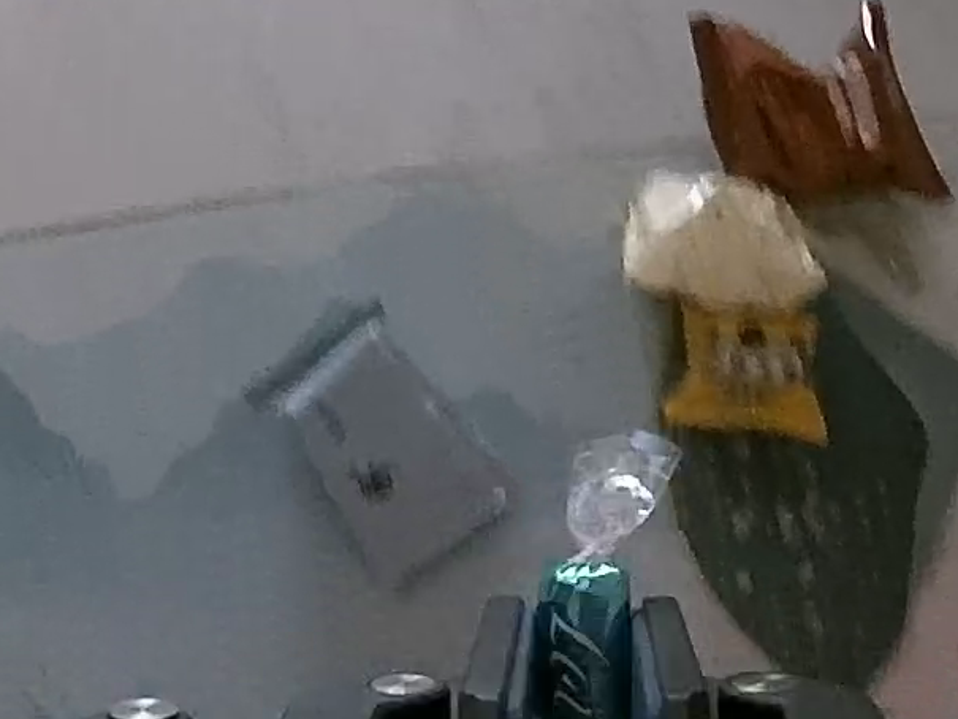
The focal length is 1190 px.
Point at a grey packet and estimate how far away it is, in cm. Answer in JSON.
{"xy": [412, 479], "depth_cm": 39.8}
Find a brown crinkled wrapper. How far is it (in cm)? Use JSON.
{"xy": [798, 129], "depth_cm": 45.0}
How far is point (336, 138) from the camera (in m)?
0.477
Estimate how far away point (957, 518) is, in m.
0.418
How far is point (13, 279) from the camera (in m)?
0.436
